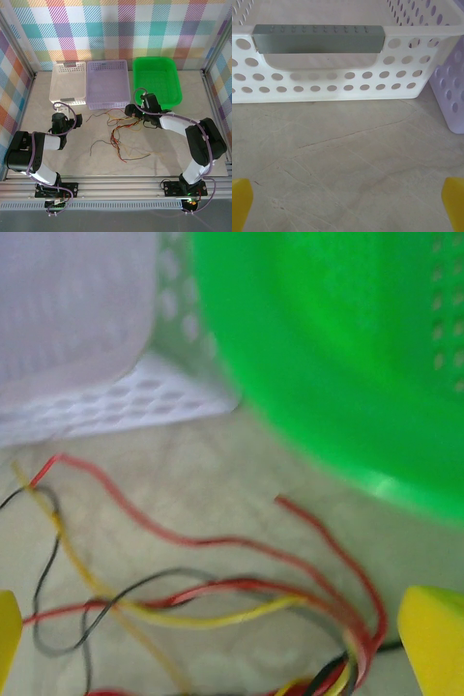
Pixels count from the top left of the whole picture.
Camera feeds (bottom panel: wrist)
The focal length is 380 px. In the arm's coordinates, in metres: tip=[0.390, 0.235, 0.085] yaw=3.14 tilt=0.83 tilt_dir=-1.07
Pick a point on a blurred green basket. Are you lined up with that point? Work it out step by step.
Blurred green basket: pixel (332, 359)
Spot straight below the gripper: (289, 589)
Gap right in the picture ~ 0.038 m
Gap up in the picture ~ 0.046 m
Picture right, in the arm's axes = (cos(yaw), sin(yaw)) = (cos(3.14), sin(3.14)) = (-1.000, 0.002)
Picture up, in the arm's axes = (-sin(yaw), cos(yaw)) = (-0.002, -1.000)
Move = gap right * picture right + gap up * picture up = 0.038 * (-1.000, 0.002) + 0.046 * (-0.002, -1.000) = (-0.038, -0.046) m
New position = tip + move = (0.390, 0.235) + (-0.038, -0.046) = (0.352, 0.189) m
Length of the move = sqrt((-0.038)**2 + (-0.046)**2) = 0.060 m
Lined up (within 0.02 m)? 0.060 >= 0.02, so no
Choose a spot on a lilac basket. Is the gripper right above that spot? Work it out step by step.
Lilac basket: pixel (43, 328)
Spot straight below the gripper: (289, 589)
Gap right in the picture ~ -0.159 m
Gap up in the picture ~ 0.169 m
Picture right, in the arm's axes = (cos(yaw), sin(yaw)) = (cos(3.14), sin(3.14)) = (-1.000, 0.002)
Picture up, in the arm's axes = (-sin(yaw), cos(yaw)) = (-0.002, -1.000)
Move = gap right * picture right + gap up * picture up = -0.159 * (-1.000, 0.002) + 0.169 * (-0.002, -1.000) = (0.159, -0.169) m
New position = tip + move = (0.390, 0.235) + (0.159, -0.169) = (0.549, 0.066) m
Length of the move = sqrt(0.159**2 + (-0.169)**2) = 0.232 m
Lined up (within 0.02 m)? 0.232 >= 0.02, so no
